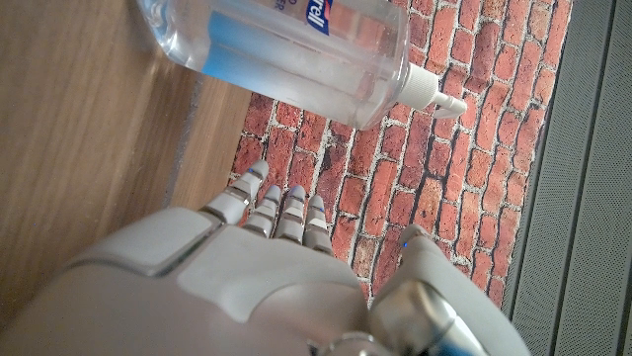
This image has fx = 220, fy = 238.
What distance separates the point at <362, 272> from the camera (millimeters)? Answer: I'd estimate 579 millimeters.
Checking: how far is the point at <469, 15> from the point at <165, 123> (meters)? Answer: Around 0.783 meters, point to point.
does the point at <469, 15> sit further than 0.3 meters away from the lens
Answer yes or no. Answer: yes
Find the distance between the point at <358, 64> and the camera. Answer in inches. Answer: Its depth is about 6.1 inches.
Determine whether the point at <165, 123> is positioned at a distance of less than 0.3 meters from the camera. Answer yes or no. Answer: yes
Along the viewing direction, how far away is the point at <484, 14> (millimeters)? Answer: Depth: 607 millimeters.
